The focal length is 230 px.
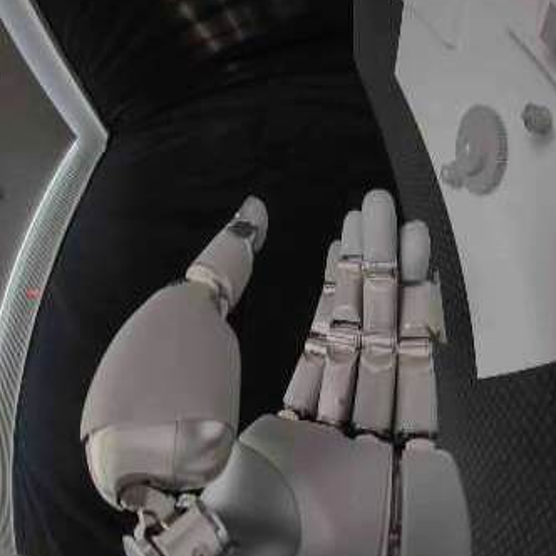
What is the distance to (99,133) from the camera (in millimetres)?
1226

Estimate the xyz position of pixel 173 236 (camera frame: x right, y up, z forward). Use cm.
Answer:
(-43.6, 14.0, 89.0)

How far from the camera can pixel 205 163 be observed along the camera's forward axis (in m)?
1.00

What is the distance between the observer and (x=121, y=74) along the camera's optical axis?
1.03 meters

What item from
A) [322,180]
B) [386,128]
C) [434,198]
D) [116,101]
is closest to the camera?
[434,198]

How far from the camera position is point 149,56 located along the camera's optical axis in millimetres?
983

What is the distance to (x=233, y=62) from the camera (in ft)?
3.53

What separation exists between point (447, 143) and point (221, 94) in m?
1.34

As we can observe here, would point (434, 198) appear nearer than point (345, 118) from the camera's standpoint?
Yes

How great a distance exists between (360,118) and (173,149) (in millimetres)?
959

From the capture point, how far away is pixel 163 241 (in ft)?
2.93

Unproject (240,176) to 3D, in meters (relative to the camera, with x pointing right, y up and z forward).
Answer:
(-0.158, 0.344, 0.924)

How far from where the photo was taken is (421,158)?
0.836 feet

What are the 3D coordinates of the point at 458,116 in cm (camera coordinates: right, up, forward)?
(17.1, 12.4, 15.8)

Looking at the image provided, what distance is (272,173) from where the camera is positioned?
89.9 centimetres

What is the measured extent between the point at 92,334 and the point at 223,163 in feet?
2.86

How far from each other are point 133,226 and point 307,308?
0.88 m

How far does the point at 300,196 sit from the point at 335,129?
34.2 cm

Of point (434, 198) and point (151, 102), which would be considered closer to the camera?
point (434, 198)

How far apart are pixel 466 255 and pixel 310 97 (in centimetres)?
110.2

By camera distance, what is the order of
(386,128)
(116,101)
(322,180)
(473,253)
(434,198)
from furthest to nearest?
(116,101), (322,180), (386,128), (434,198), (473,253)

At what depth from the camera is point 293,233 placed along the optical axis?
79.5cm
